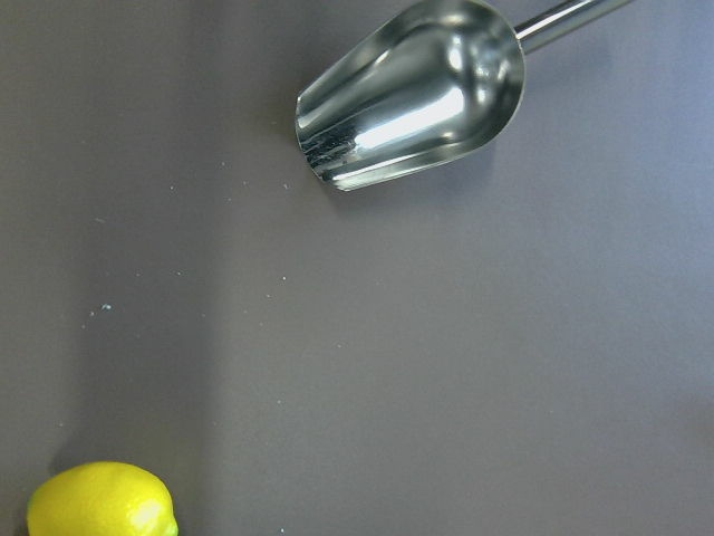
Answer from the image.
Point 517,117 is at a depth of 365 millimeters.
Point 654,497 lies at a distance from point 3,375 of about 479 millimeters.
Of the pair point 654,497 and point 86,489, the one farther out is point 654,497.
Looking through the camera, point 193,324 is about 353 millimeters away.
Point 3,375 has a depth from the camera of 343 millimeters.
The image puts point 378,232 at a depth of 361 millimeters.
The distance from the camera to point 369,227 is 360 millimeters.
